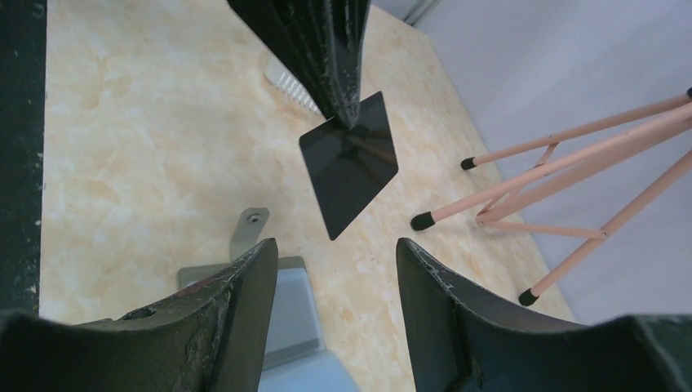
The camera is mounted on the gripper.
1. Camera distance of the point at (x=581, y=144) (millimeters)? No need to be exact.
approximately 613 mm
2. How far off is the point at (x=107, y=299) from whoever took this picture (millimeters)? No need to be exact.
approximately 209 mm
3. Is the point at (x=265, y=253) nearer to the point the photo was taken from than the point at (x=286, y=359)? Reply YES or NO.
YES
